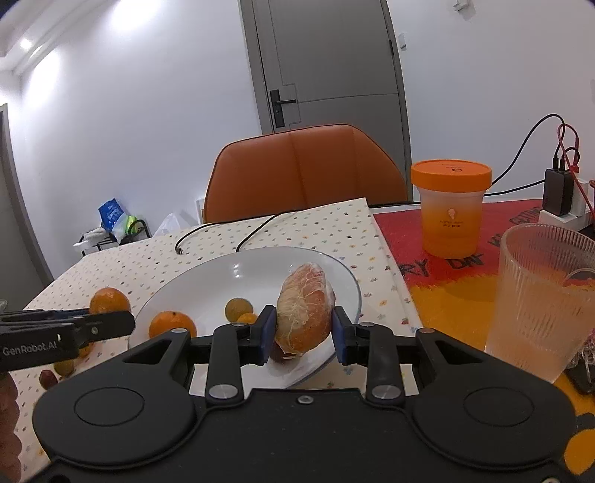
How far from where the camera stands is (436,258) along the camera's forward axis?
31.0 centimetres

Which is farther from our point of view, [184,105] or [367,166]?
[184,105]

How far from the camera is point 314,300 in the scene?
137 millimetres

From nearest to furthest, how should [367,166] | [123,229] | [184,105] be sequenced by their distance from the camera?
[367,166] → [184,105] → [123,229]

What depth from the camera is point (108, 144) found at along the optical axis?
154.2 cm

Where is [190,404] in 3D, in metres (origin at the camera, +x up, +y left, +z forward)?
(-0.034, 0.025, 0.049)

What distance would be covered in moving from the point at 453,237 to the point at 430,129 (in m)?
1.170

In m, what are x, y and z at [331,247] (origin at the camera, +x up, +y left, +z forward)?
(-0.004, -0.035, 0.372)

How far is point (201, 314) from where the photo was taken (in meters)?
0.265

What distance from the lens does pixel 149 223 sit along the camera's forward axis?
5.905ft

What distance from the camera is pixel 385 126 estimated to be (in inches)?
59.76

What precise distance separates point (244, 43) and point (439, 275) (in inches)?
66.78

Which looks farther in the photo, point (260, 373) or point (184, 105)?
point (184, 105)

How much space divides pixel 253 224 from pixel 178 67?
5.102 ft

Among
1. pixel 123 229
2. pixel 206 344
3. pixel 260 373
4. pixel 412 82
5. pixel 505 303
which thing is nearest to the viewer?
pixel 206 344

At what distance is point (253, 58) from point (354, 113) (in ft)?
2.289

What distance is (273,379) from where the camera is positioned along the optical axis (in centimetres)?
18.4

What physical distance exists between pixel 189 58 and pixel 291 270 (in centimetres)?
174.2

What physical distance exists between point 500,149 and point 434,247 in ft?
2.228

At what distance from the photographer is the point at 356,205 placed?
1.627 ft

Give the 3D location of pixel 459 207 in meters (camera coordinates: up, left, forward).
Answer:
(0.041, -0.168, 0.268)

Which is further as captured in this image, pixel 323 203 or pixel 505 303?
pixel 323 203

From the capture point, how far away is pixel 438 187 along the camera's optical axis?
0.868 ft
